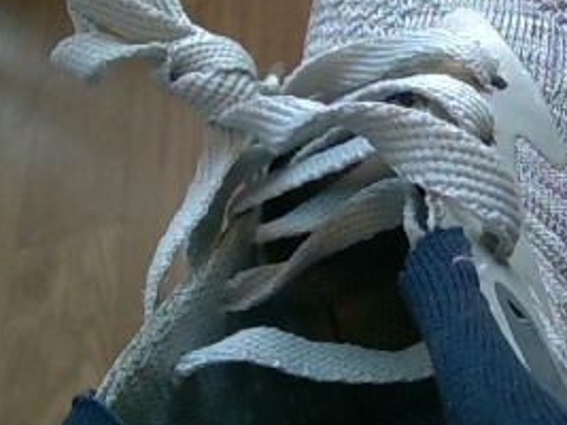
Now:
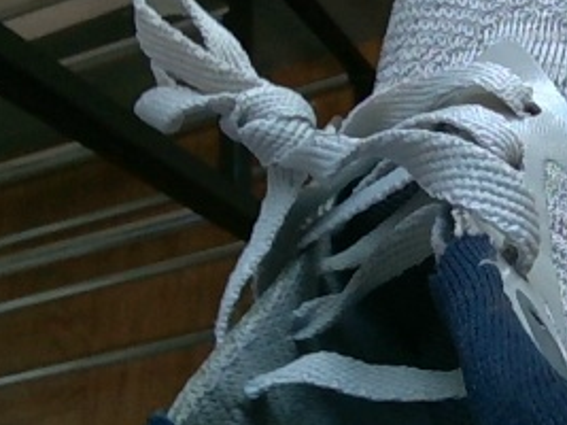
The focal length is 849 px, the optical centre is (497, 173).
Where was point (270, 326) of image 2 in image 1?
[204, 297]
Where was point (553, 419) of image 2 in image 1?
on the gripper
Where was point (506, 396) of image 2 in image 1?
on the gripper
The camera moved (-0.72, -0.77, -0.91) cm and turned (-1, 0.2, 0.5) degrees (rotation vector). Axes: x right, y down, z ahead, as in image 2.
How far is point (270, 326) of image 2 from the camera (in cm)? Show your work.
Match in image 1: (204, 297)
Lens distortion: small
Corrected for the turn = (204, 297) rotated by (1, -0.2, -0.5) degrees = (202, 285)
Shift in x = 202 - 270 = -68 px
Pixels from centre = 202 - 497 = -295 px
Depth = (focal length · move right - pixels from centre · move ahead) / shift = (849 · (-0.72) - (-295) · (-0.91)) / (-68) = (-611.28 - 268.45) / (-68) = -879.73 / (-68) = 12.9 cm
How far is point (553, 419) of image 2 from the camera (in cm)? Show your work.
Match in image 1: it moves with the camera, so can't triangulate
Estimated depth ≈ 7.0 cm
